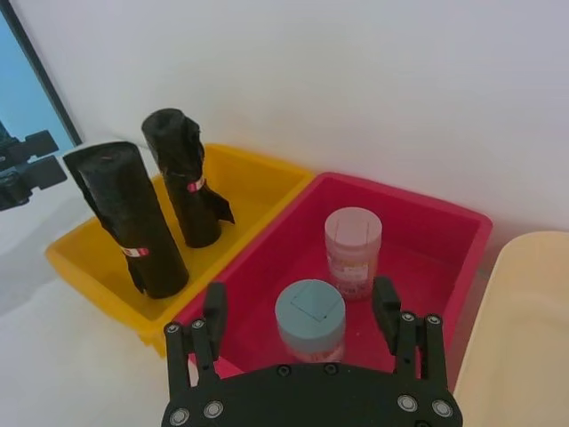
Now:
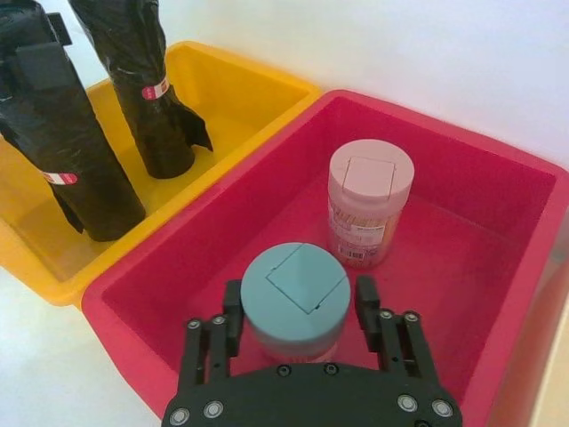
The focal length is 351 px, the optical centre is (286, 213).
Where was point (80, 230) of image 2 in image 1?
[141, 291]
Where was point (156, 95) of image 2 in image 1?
[197, 188]
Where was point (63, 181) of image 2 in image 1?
[139, 254]
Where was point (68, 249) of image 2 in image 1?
[132, 307]
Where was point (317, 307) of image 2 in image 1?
[325, 317]
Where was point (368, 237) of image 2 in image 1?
[357, 274]
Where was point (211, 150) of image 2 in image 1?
[233, 223]
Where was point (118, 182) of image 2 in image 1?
[173, 252]
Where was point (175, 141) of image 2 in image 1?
[208, 219]
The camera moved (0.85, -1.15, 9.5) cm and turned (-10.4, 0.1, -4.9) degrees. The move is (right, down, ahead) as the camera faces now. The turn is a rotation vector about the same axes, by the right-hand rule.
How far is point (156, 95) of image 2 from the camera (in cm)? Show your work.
In image 1: (197, 188)
Lens distortion: small
Without the rotation = (197, 188) rotated by (10.4, -0.1, 4.9) degrees = (199, 115)
Parallax in x = 199 - 156 = 43 px
Pixels from centre = 199 - 286 = -87 px
Depth = (focal length * move right - pixels from centre * move ahead) / parallax = (351 * 0.85 - (-87) * 9.5) / 43 = (298.35 - (-826.5)) / 43 = 1124.85 / 43 = 26.2 cm
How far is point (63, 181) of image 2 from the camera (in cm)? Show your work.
In image 1: (139, 254)
Lens distortion: small
Without the rotation = (139, 254) rotated by (10.4, -0.1, 4.9) degrees = (138, 177)
Parallax in x = 138 - 63 = 75 px
Pixels from centre = 138 - 286 = -148 px
Depth = (focal length * move right - pixels from centre * move ahead) / parallax = (351 * 0.85 - (-148) * 9.5) / 75 = (298.35 - (-1406)) / 75 = 1704.35 / 75 = 22.7 cm
